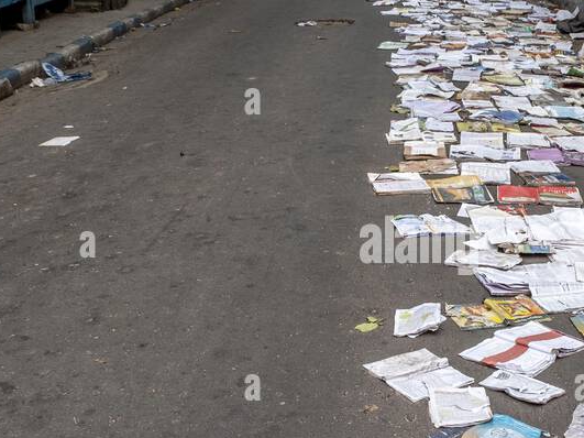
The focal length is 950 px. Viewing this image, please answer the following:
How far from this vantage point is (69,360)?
3.74m

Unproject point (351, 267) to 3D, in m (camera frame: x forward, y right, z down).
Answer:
(4.55, 0.29, 0.24)

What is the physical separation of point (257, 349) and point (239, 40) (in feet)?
28.1

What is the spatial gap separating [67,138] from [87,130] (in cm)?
27

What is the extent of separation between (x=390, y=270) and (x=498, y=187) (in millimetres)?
1549

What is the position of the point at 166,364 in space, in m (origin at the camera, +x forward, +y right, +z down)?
(3.67, -0.47, 0.56)

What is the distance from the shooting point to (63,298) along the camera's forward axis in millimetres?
4333

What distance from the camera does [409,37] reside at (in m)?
11.8

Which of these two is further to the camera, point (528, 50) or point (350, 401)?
point (528, 50)

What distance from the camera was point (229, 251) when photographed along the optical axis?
4829 millimetres

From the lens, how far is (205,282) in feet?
14.6

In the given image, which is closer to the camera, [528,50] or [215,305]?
[215,305]

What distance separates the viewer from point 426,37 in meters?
11.7

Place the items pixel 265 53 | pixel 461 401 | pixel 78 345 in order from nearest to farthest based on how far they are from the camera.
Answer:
pixel 461 401
pixel 78 345
pixel 265 53

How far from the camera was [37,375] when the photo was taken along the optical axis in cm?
363

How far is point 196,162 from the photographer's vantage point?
255 inches

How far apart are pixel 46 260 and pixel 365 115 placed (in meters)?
3.59

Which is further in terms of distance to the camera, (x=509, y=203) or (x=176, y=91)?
(x=176, y=91)

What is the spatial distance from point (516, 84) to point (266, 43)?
11.9 ft

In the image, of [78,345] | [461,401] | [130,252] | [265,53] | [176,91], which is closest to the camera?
[461,401]

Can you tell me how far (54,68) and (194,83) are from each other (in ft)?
5.54

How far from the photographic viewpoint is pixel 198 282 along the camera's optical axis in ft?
14.6

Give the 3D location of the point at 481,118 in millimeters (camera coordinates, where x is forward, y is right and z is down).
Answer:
(7535, 1511, -804)
